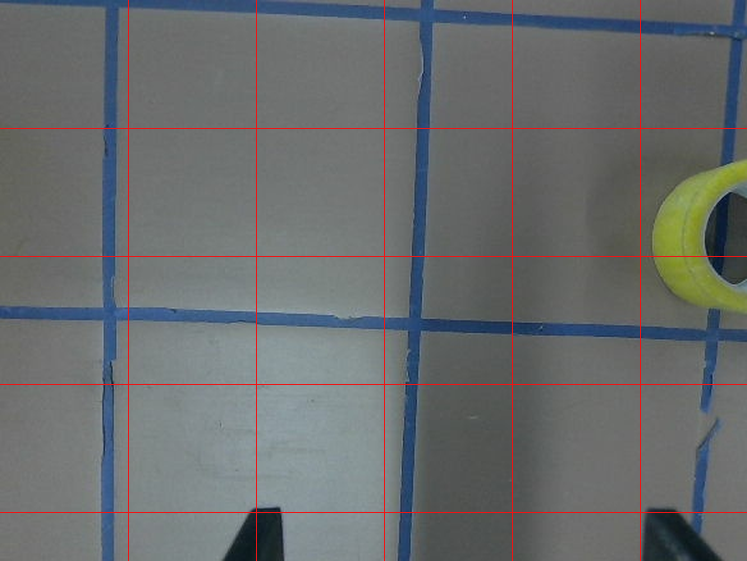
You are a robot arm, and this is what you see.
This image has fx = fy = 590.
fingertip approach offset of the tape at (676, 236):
28.5 cm
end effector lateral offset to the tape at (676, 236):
Right: 17.8 cm
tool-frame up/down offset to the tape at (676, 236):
Up: 8.0 cm
